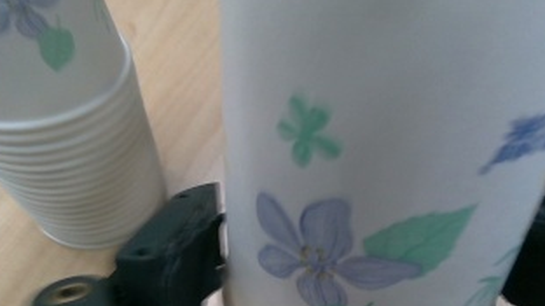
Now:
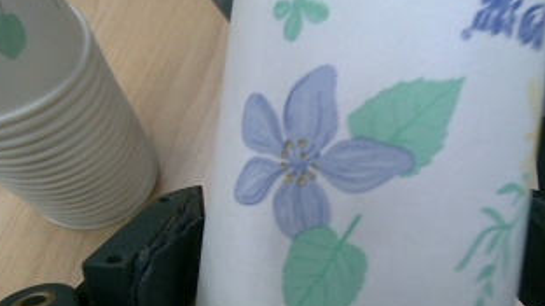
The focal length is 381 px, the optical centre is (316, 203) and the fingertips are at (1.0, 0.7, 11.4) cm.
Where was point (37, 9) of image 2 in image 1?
[90, 29]
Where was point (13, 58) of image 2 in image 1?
[56, 70]
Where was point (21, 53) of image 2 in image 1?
[65, 66]
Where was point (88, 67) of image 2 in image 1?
[122, 90]
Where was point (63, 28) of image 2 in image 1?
[108, 51]
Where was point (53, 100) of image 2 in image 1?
[82, 115]
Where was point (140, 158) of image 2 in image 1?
[150, 184]
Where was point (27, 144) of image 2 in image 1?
[44, 153]
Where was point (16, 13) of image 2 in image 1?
[70, 29]
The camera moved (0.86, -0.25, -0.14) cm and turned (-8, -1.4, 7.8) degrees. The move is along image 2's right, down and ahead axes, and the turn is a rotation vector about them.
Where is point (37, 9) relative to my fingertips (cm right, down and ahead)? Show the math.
Same point in image 1: (90, 29)
Lens distortion: small
With the camera's turn undone = (90, 29) rotated by (8, 1.4, -7.8) degrees = (61, -2)
Shift in x = 61 - 37 = 24 px
Pixels from centre = 61 - 316 = -255 px
Depth = (focal length * move right - pixels from centre * move ahead) / shift = (381 * 0.86 - (-255) * (-0.14)) / 24 = (327.66 - 35.7) / 24 = 291.96 / 24 = 12.2 cm
Right of the camera = (x - centre x) * depth / focal length = (37 - 316) * 12.2 / 381 = -8.9 cm
Down from the camera = (y - centre y) * depth / focal length = (9 - 203) * 12.2 / 381 = -6.2 cm
From the fingertips = (right, down, depth) - fingertips = (-8.9, -6.2, 12.2) - (1.0, 0.7, 11.4) = (-9.9, -6.9, 0.8) cm
Between the fingers? no
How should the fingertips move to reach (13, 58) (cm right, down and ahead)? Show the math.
Same point in image 1: (56, 70)
Lens distortion: small
With the camera's turn undone = (56, 70) rotated by (8, 1.4, -7.8) degrees = (36, 48)
Shift in x = 36 - 13 = 23 px
Pixels from centre = 36 - 316 = -280 px
Depth = (focal length * move right - pixels from centre * move ahead) / shift = (381 * 0.86 - (-280) * (-0.14)) / 23 = (327.66 - 39.2) / 23 = 288.46 / 23 = 12.5 cm
Right of the camera ~ -10.1 cm
Down from the camera ~ -4.8 cm
From the fingertips = (right, down, depth) - fingertips = (-10.1, -4.8, 12.5) - (1.0, 0.7, 11.4) = (-11.1, -5.5, 1.1) cm
Between the fingers? no
